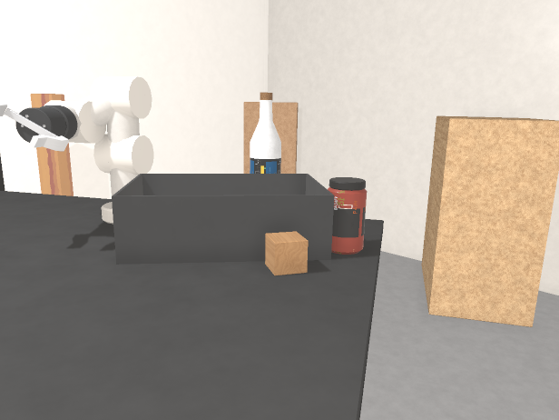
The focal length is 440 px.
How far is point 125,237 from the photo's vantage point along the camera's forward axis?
0.759m

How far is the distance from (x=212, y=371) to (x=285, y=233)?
0.344 metres

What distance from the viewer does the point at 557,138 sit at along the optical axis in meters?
2.224

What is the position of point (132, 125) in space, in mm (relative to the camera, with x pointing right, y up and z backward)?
(-333, 192, -1010)

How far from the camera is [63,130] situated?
2.860ft

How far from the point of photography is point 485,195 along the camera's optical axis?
236.3cm

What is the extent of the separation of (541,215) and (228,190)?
1.964 metres

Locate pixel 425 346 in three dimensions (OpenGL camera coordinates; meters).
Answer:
(0.728, -0.685, -2.225)

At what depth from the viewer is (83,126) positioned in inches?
37.48

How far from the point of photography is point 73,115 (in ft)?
2.997

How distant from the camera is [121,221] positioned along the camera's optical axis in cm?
75.2

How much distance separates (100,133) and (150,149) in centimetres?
11.5

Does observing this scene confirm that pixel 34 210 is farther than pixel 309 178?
Yes

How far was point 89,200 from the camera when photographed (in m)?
1.271

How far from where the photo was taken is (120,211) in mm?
748

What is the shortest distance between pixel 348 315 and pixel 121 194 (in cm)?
45.3

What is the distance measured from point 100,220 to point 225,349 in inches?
26.54

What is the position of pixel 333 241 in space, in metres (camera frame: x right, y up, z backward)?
(0.102, -0.059, -0.842)

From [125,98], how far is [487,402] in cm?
177.7
